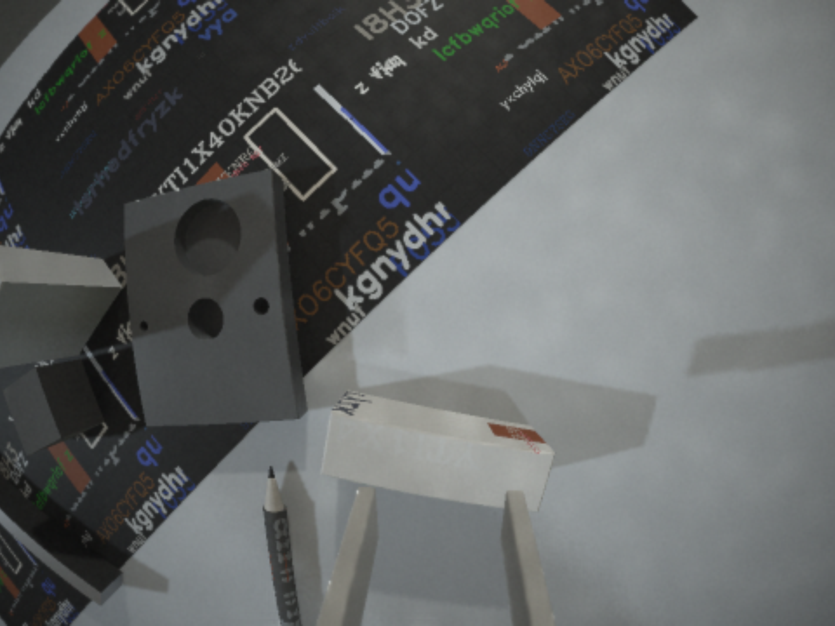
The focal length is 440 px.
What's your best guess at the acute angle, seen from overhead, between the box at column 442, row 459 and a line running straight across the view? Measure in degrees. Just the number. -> 12
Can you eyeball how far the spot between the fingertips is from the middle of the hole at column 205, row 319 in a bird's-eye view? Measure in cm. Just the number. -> 10
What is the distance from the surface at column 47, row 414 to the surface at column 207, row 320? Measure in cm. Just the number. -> 9
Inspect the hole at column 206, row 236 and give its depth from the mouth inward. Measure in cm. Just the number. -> 1
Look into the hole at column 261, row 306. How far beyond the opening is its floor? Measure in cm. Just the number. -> 1
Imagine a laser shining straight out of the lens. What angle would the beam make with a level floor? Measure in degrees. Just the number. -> 89
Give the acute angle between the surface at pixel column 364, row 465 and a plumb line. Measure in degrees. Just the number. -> 90
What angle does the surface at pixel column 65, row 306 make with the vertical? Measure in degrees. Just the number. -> 0
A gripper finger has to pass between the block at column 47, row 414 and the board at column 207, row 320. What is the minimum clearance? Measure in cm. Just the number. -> 4
